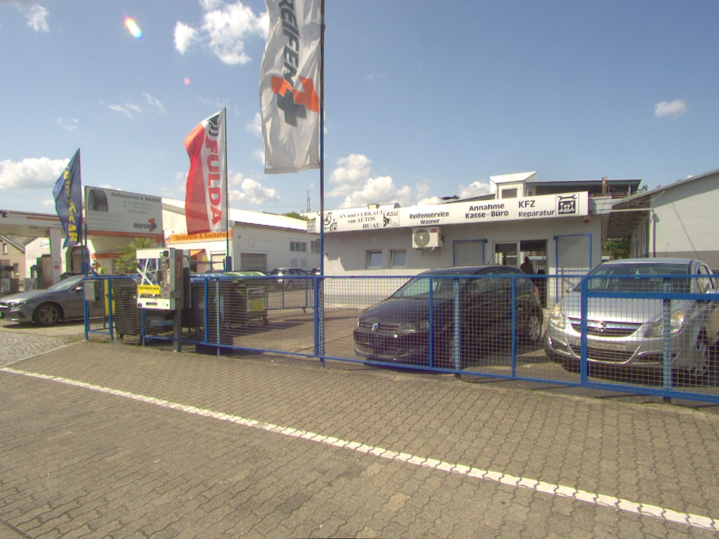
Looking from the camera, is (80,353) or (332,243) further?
(332,243)

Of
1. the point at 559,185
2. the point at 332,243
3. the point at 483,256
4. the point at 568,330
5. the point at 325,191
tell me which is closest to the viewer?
the point at 568,330

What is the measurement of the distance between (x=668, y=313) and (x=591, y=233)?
29.5 ft

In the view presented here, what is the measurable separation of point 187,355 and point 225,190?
6883mm

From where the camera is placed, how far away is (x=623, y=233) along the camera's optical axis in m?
49.4

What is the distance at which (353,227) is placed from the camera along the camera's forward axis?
1591 centimetres

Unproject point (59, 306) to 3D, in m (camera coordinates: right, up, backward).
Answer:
(-8.50, -1.00, -12.06)

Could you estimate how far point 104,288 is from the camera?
9.49m

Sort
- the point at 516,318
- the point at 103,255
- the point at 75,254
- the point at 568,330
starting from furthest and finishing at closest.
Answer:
1. the point at 75,254
2. the point at 103,255
3. the point at 568,330
4. the point at 516,318

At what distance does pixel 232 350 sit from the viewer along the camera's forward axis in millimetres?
8001

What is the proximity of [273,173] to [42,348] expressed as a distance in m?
6.08

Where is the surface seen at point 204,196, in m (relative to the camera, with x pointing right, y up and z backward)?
(-4.46, 2.01, -12.51)

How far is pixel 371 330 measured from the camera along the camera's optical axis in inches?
248

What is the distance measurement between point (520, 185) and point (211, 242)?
191 ft

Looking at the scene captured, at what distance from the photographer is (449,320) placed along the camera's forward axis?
17.8 feet

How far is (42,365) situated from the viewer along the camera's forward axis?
22.2 feet

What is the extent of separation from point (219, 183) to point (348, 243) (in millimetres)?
5642

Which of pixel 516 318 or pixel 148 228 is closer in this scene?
pixel 516 318

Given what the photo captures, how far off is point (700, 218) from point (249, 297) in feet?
94.3

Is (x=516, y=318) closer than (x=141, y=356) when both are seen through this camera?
Yes

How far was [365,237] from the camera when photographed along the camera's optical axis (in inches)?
650

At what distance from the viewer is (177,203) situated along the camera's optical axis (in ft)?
120

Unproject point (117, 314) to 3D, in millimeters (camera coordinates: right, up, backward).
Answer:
(-4907, -870, -8671)
